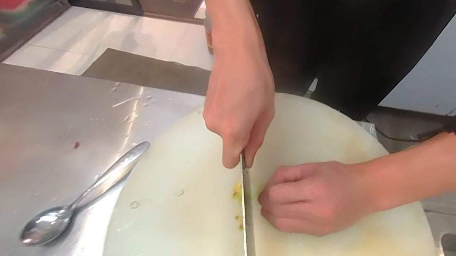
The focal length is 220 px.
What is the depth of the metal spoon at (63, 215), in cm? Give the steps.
Opposite edges: (20, 237), (150, 145)
Actual size across the view ~ 23.4 cm
Size in the image = sqrt((150 - 20)**2 + (237 - 145)**2) = 159 px
Distance from the camera = focal length * actual size / size in the image = 220 * 23.4 / 159 = 32.4 cm
